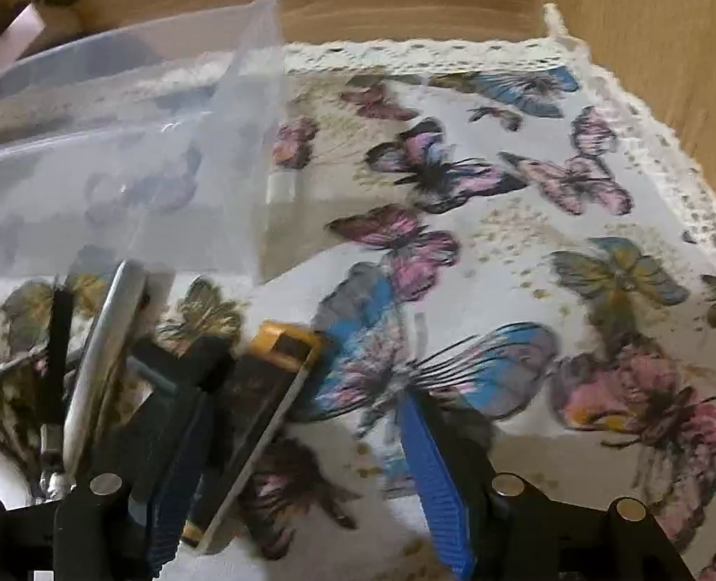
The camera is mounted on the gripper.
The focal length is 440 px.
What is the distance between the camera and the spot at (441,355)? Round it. 15 cm
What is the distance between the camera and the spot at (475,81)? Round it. 29 cm
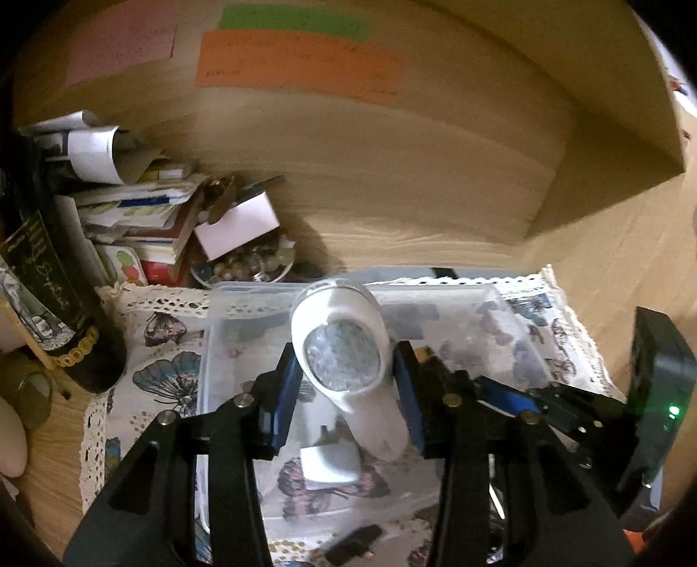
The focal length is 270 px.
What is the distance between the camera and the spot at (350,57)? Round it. 19 cm
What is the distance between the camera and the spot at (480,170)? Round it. 31 cm
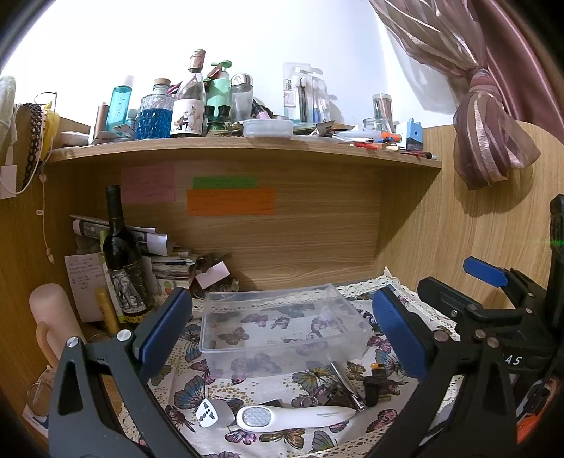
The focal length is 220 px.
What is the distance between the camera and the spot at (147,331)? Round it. 7 cm
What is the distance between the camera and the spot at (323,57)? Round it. 47 cm
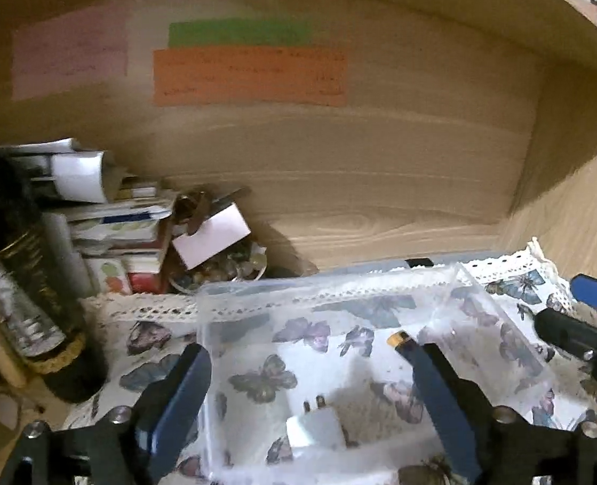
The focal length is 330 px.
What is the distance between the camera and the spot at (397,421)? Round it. 24 cm
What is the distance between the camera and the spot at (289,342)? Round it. 31 cm
